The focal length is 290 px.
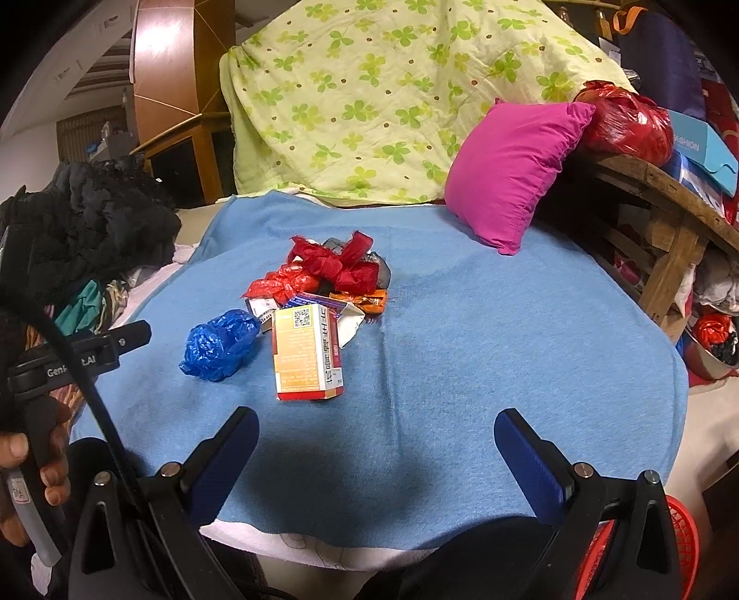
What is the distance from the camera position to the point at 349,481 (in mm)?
206

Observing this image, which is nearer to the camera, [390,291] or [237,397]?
[237,397]

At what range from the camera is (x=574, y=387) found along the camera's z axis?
25.0 cm

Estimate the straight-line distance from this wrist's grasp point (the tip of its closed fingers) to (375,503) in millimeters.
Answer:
121

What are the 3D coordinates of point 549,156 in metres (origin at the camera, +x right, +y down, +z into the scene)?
(0.312, -0.300, 0.367)

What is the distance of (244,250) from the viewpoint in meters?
0.61

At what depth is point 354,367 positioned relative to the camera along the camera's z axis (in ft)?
0.98

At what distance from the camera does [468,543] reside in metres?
0.16

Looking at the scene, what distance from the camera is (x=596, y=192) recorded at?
65.8 cm

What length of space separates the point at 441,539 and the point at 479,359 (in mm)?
190

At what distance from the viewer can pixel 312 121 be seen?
849 millimetres

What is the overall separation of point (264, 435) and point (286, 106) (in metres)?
1.13

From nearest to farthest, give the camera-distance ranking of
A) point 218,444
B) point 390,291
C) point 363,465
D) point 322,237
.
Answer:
point 218,444 → point 363,465 → point 390,291 → point 322,237

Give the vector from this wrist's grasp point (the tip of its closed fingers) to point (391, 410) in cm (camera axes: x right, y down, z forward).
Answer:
(1.5, 4.2, 12.4)

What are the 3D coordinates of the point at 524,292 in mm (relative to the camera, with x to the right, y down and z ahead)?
(228, -49, 387)

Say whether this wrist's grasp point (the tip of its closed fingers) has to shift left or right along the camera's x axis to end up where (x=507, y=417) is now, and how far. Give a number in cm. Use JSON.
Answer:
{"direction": "right", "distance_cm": 5.1}

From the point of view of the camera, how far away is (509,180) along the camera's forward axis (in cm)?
43.2

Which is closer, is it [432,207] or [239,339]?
[239,339]

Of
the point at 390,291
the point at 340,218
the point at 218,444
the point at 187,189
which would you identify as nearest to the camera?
the point at 218,444

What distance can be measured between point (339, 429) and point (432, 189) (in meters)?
0.86

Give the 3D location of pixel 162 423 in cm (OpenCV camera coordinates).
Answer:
(-25.3, 11.7, 25.4)

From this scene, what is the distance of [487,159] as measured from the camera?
470 millimetres

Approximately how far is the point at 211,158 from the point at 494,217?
104.0cm

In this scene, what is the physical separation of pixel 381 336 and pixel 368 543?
0.727 ft

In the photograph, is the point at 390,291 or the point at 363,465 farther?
the point at 390,291

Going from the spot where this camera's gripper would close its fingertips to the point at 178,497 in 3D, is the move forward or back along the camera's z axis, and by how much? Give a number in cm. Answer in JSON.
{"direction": "back", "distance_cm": 7.7}

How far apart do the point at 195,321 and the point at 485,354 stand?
43.1cm
